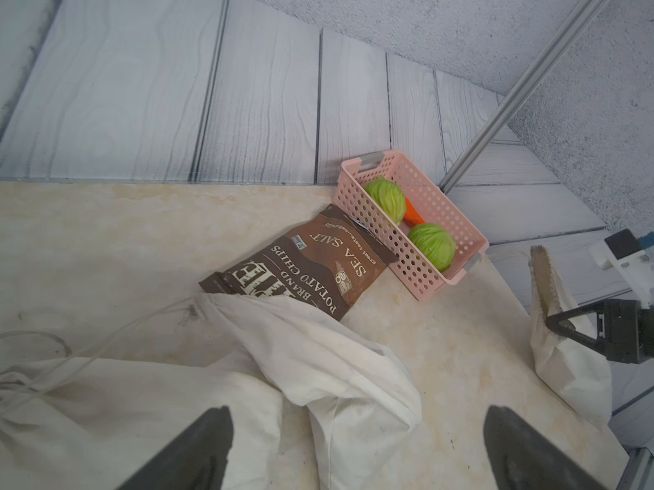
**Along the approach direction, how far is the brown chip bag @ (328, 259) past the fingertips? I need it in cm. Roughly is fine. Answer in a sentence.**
The gripper's remaining advance to be level with the brown chip bag @ (328, 259) is 31 cm.

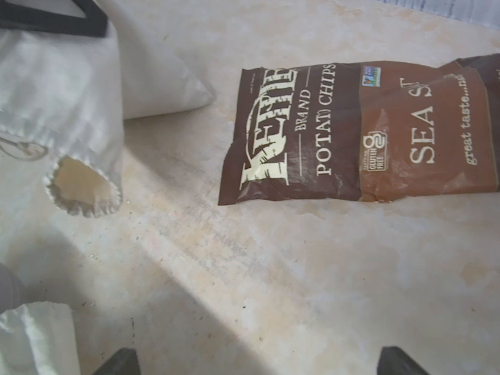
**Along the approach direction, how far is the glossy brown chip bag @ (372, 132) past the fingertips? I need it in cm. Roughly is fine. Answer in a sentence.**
The gripper's remaining advance to be level with the glossy brown chip bag @ (372, 132) is 17 cm.

